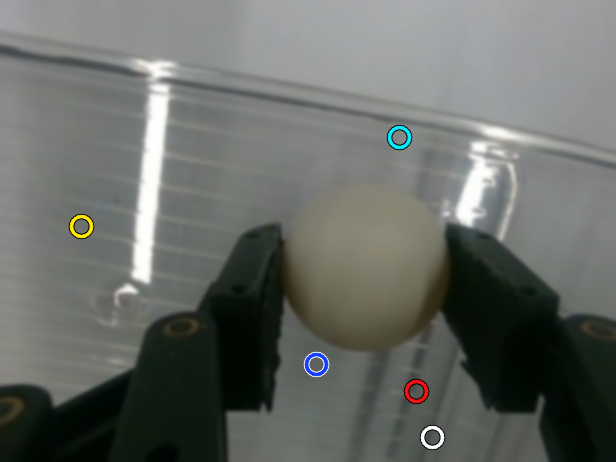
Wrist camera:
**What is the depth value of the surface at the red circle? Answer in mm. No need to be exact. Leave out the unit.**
170

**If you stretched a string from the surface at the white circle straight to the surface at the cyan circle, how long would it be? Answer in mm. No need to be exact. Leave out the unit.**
130

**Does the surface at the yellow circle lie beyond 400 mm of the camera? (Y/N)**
N.

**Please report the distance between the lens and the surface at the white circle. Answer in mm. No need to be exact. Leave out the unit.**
179

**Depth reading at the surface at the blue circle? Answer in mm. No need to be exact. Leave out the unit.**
168

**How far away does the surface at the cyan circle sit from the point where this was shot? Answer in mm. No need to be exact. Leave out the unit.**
139

